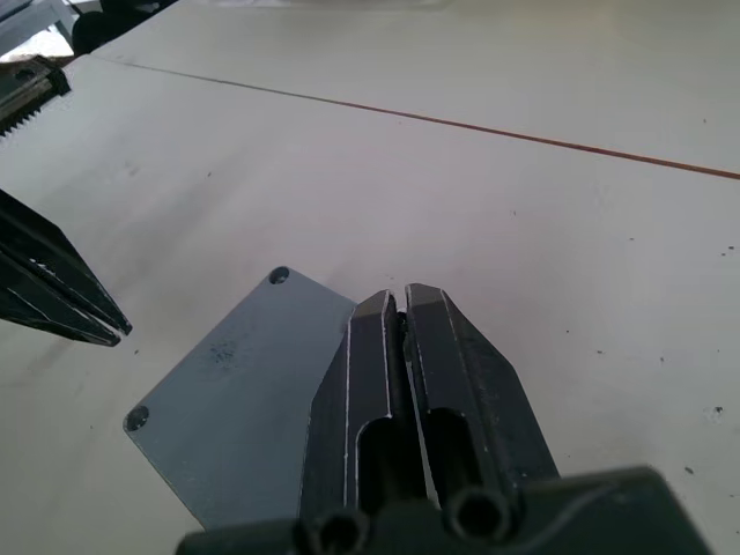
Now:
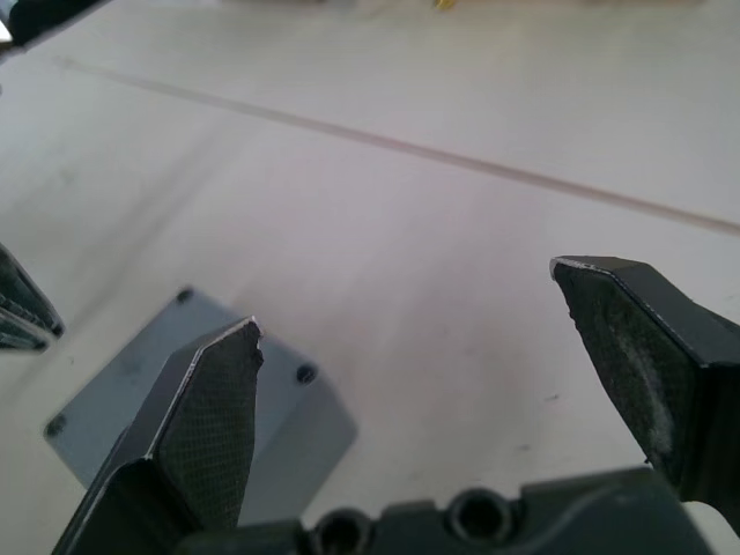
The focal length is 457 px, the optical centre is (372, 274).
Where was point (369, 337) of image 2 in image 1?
hidden
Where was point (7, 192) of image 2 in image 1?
[71, 185]
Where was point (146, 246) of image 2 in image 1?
[212, 239]
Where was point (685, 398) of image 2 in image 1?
on the gripper
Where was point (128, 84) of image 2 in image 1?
[189, 81]
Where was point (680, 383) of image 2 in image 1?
on the gripper
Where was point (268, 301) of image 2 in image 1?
hidden
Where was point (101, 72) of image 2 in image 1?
[161, 70]
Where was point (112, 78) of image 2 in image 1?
[173, 75]
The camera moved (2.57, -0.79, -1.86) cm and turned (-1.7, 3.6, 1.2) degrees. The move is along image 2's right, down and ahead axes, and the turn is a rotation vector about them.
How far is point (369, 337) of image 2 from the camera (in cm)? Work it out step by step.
In image 1: hidden, so can't triangulate
Depth by eye ≈ 19.1 cm
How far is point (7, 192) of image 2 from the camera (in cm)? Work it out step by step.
In image 1: (71, 185)
Lens distortion: small
Corrected for the turn = (71, 185) rotated by (1.7, -3.6, -1.2) degrees = (24, 173)
Disparity in y = 173 - 192 = -19 px
Pixels from centre = 173 - 274 = -101 px
Depth = (focal length · move down - pixels from centre · move ahead) / disparity = (457 · (-0.79) - (-101) · (-1.86)) / (-19) = (-361.03 - 187.86) / (-19) = -548.89 / (-19) = 28.9 cm
